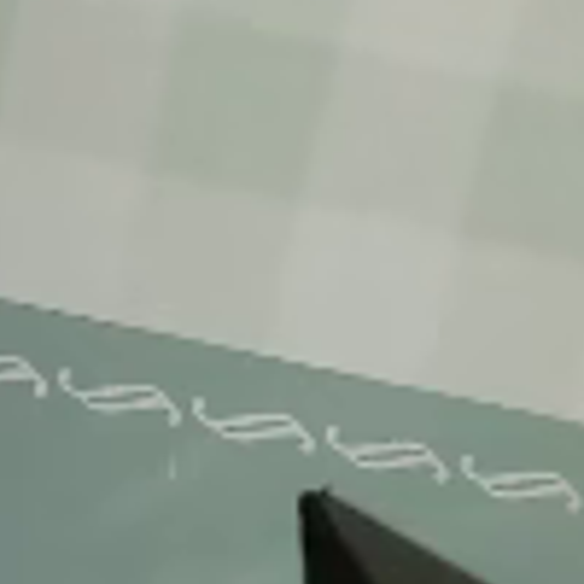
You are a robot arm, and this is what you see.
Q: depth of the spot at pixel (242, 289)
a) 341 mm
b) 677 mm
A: a) 341 mm
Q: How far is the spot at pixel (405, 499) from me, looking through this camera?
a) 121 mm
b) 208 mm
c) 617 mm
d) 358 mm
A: d) 358 mm
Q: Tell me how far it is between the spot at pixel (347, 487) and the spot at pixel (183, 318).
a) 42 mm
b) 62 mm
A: b) 62 mm
